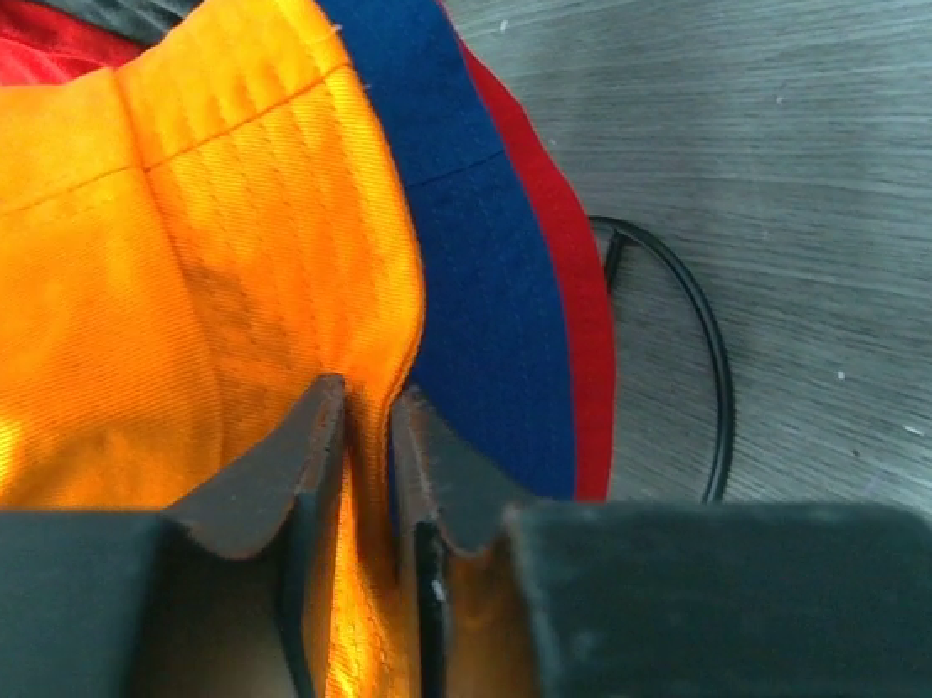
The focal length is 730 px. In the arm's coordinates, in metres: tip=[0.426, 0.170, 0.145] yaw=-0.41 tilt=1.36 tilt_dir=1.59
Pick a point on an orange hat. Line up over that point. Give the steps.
Orange hat: pixel (34, 285)
Where the gripper would land: (365, 390)
Offset right in the picture ~ -0.004 m
Offset up in the picture ~ 0.017 m
Picture right, in the arm's axes = (cos(yaw), sin(yaw)) = (cos(-0.41), sin(-0.41)) = (0.917, -0.399)
Picture up, in the arm's axes = (-sin(yaw), cos(yaw)) = (0.399, 0.917)
Move = offset right * picture right + offset up * picture up = -0.004 * (0.917, -0.399) + 0.017 * (0.399, 0.917) = (0.003, 0.017) m
Goal = tip + move = (0.426, 0.170) + (0.003, 0.017) = (0.429, 0.187) m
Length of the move = sqrt(0.003**2 + 0.017**2) = 0.017 m
Lined up already (within 0.02 m)? 0.017 < 0.02, so yes
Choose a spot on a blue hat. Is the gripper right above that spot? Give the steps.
Blue hat: pixel (490, 370)
Where the gripper would land: (365, 390)
Offset right in the picture ~ 0.013 m
Offset up in the picture ~ 0.005 m
Picture right, in the arm's axes = (cos(yaw), sin(yaw)) = (cos(-0.41), sin(-0.41)) = (0.917, -0.399)
Picture up, in the arm's axes = (-sin(yaw), cos(yaw)) = (0.399, 0.917)
Move = offset right * picture right + offset up * picture up = 0.013 * (0.917, -0.399) + 0.005 * (0.399, 0.917) = (0.014, -0.001) m
Goal = tip + move = (0.426, 0.170) + (0.014, -0.001) = (0.440, 0.169) m
Length of the move = sqrt(0.014**2 + (-0.001)**2) = 0.014 m
Lined up (within 0.02 m)? 0.014 < 0.02, so yes
